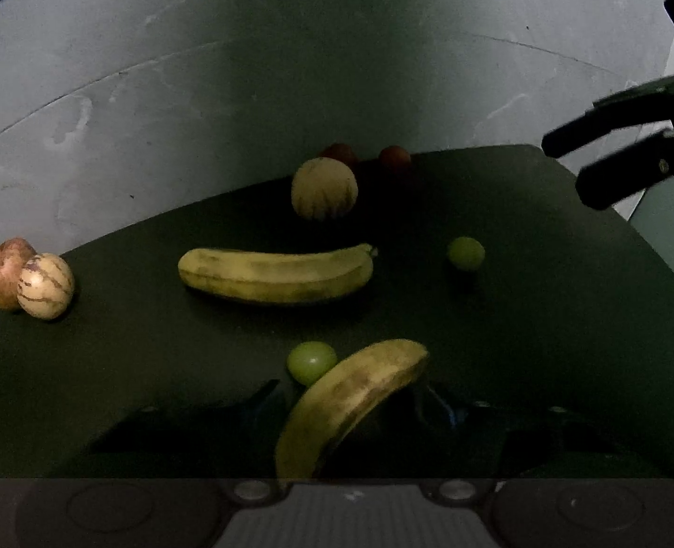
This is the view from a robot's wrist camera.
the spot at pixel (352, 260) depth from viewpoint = 8.1 in
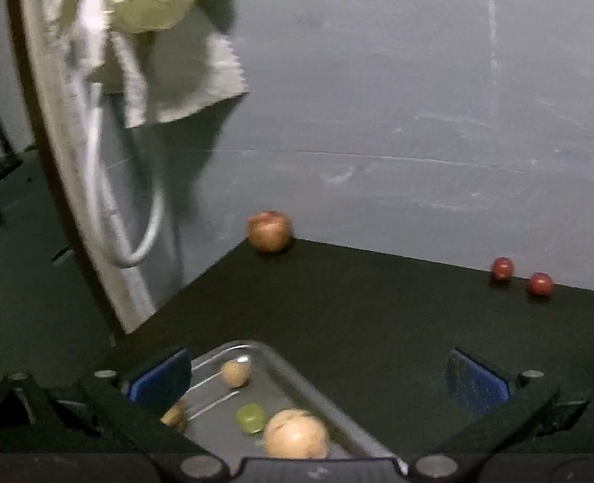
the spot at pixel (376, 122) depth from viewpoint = 19.1 in
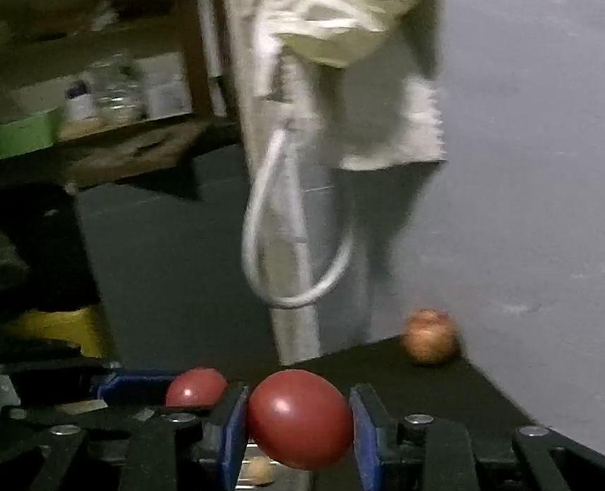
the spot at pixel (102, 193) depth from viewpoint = 44.9 in
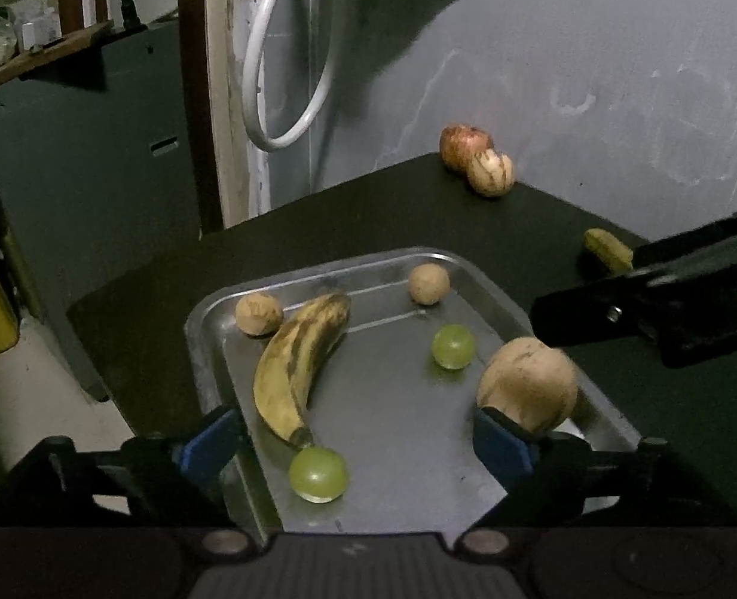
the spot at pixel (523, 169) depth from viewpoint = 20.0 in
